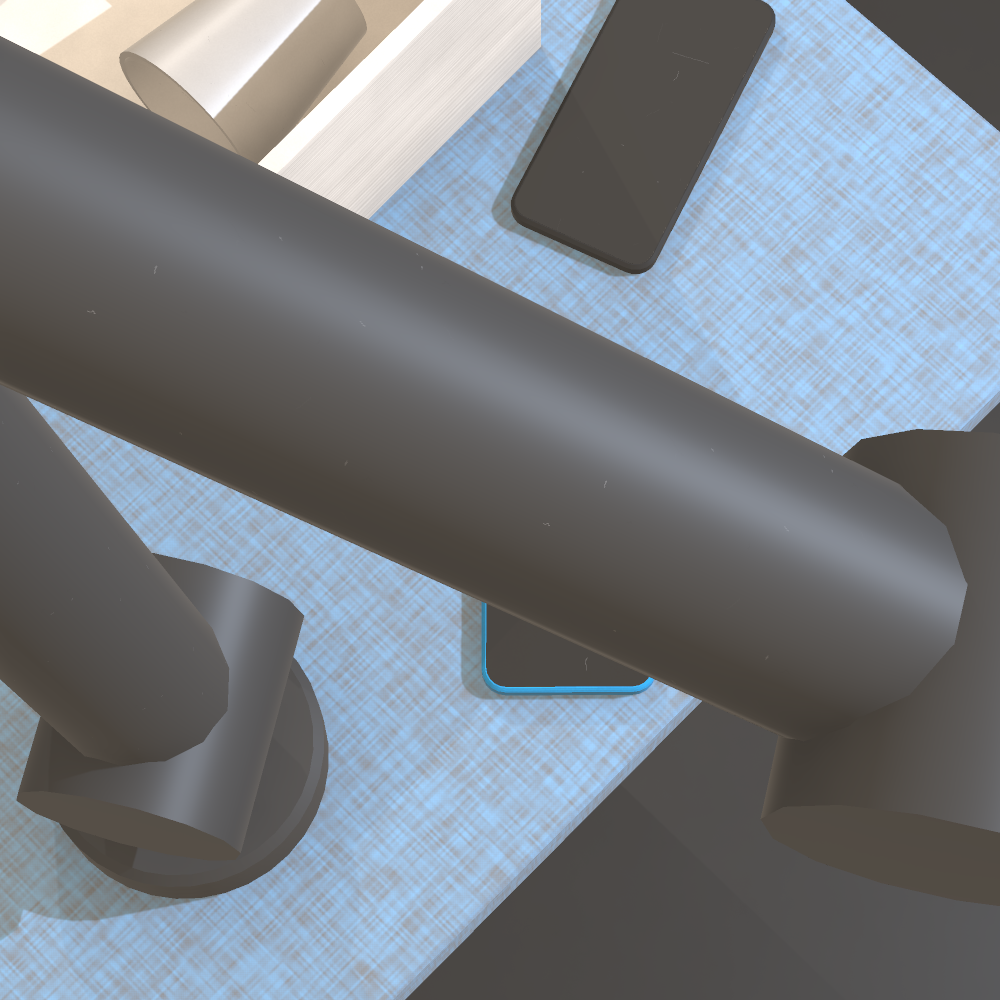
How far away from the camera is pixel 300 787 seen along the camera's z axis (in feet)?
3.81

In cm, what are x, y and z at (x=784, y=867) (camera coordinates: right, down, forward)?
(21.0, 27.2, 213.9)

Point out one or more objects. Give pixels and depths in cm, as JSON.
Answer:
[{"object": "cup", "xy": [242, 66], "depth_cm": 121.5}]

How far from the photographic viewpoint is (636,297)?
49.64 inches

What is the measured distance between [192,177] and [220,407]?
0.161 ft

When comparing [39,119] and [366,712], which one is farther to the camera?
[366,712]

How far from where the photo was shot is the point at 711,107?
127.9cm

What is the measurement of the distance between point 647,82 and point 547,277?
0.10 m

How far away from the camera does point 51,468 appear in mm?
862

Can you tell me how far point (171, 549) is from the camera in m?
1.23

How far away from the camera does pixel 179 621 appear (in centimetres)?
100.7

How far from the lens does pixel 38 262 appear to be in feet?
1.95

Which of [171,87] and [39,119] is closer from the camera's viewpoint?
[39,119]

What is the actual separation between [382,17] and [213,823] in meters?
0.41

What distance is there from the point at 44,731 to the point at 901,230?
0.44m

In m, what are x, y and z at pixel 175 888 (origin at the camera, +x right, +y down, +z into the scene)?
(-0.130, 0.155, 1.157)

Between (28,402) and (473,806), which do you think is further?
(473,806)

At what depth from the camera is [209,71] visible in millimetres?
1210
